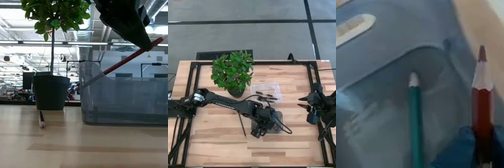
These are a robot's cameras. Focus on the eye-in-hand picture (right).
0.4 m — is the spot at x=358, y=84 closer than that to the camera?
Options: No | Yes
Yes
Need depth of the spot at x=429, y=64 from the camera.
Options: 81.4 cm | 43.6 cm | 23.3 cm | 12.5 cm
23.3 cm
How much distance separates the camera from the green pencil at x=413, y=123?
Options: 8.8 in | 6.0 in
8.8 in
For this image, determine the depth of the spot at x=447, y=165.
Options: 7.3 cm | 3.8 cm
7.3 cm
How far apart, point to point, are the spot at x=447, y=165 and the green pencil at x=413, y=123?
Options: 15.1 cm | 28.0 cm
15.1 cm
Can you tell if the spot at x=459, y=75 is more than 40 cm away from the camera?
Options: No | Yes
No
